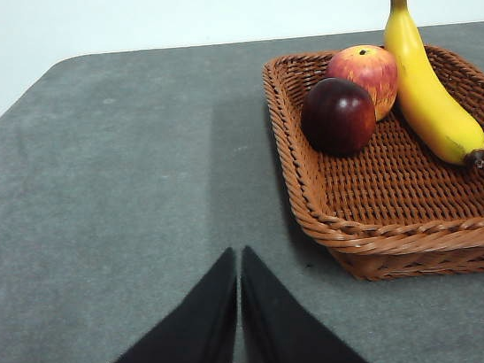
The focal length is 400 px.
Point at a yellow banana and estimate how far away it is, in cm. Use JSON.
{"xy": [427, 95], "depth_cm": 35.5}
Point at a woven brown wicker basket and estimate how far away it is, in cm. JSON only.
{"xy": [392, 215], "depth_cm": 29.1}
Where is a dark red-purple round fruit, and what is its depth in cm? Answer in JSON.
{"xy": [338, 115], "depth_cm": 32.8}
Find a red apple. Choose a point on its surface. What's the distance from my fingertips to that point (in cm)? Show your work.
Where the fingertips would meet: at (242, 259), depth ~ 12.3 cm
Red apple: at (366, 74), depth ~ 36.3 cm
Ahead = object depth - fingertip depth = 36.3 - 12.3 = 24.0 cm
Right of the fingertips ~ 11.4 cm
Down from the fingertips ~ -10.9 cm
Distance = sqrt(ahead**2 + right**2 + down**2) = sqrt(24.0**2 + 11.4**2 + (-10.9)**2) = 28.7 cm
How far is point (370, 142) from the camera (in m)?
0.37
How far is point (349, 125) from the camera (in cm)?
32.9
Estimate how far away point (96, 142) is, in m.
0.43
